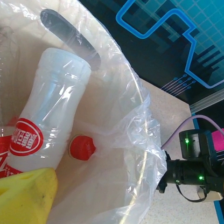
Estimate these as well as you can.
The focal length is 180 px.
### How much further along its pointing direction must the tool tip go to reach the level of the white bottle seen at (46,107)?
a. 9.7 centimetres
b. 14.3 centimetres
a

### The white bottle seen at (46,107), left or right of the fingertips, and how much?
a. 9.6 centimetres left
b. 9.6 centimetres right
a

